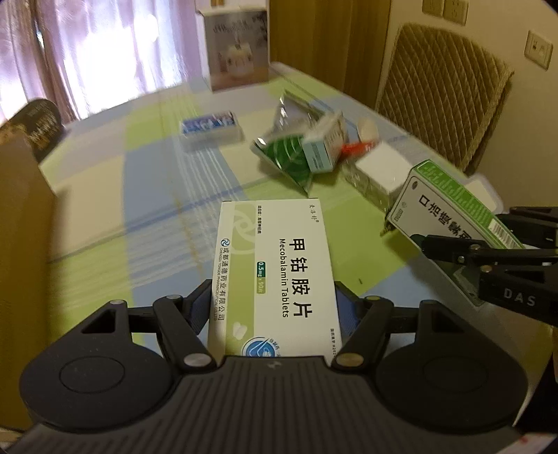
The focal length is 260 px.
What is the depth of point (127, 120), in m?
0.44
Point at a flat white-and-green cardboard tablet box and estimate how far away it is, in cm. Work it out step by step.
Pixel: (274, 276)
Endpoints: (213, 274), (333, 281)
Size in pixels = √((333 - 213)² + (281 - 274)²) = 120 px
Physical size ≈ 6.8 cm
Depth = focal length · physical size / size in pixels = 260 · 6.8 / 120 = 14.7 cm
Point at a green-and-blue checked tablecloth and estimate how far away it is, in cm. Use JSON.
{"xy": [146, 195], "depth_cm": 29.0}
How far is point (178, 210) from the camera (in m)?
0.27
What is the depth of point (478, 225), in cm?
13.3
